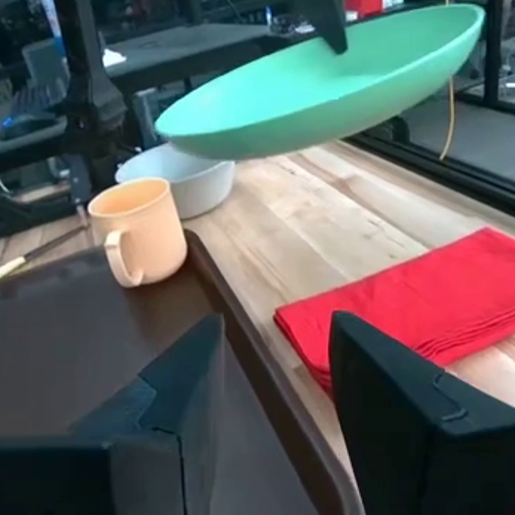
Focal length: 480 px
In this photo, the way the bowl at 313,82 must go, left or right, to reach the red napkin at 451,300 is right.
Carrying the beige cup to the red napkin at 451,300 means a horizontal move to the right in the frame.
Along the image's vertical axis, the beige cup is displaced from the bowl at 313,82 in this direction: down.
